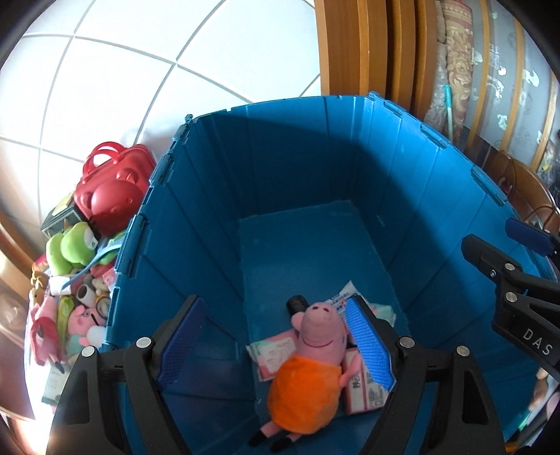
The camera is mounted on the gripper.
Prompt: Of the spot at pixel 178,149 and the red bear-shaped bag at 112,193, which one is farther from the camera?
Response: The red bear-shaped bag at 112,193 is deeper.

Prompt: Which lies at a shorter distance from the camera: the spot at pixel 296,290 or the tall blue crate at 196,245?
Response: That's the tall blue crate at 196,245.

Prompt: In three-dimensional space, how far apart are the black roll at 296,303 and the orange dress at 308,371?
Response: Around 15.5 cm, point to point.

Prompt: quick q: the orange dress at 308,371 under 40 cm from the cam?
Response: Yes.

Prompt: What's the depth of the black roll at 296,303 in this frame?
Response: That's 38.2 cm.

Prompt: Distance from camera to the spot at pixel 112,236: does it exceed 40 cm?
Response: Yes.

